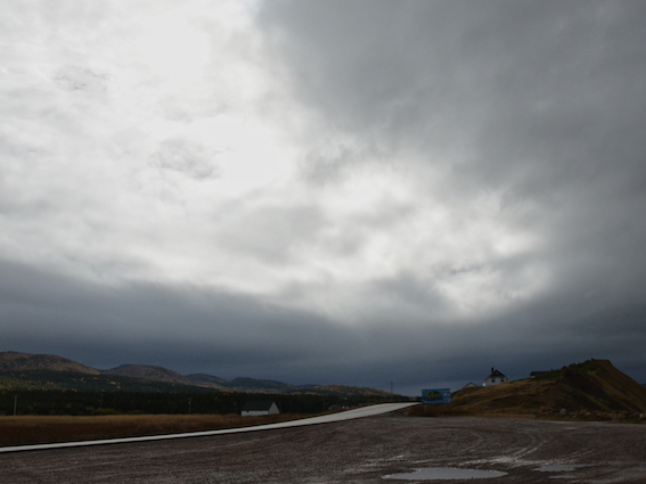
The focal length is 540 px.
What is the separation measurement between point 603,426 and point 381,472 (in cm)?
2268

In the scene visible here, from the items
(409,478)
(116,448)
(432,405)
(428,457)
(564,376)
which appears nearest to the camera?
(409,478)

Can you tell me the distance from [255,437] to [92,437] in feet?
33.2

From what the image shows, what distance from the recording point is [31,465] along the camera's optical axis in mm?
21076

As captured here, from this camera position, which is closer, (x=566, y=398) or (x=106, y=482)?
(x=106, y=482)

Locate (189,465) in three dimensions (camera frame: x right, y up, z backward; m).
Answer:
(-5.14, -8.70, -20.84)

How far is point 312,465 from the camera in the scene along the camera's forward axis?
809 inches

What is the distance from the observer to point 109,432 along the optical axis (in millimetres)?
38239

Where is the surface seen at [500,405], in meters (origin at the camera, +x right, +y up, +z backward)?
(20.25, -18.87, -60.95)

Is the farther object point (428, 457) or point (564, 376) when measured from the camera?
point (564, 376)

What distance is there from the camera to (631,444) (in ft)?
75.5

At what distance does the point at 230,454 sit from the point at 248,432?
13.7m

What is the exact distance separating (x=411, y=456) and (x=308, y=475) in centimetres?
630

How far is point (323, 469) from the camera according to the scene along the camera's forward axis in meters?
19.3

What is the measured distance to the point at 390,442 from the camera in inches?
1104

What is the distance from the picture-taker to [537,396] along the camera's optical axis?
201 feet

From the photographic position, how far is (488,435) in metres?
29.7

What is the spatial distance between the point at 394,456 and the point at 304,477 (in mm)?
6614

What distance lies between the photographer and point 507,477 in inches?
626

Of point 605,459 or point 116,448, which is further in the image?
point 116,448

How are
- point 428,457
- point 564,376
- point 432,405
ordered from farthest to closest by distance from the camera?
point 564,376 → point 432,405 → point 428,457

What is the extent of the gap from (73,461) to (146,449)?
546 cm

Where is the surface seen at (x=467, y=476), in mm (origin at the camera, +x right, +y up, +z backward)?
(4437, -7240, -16424)
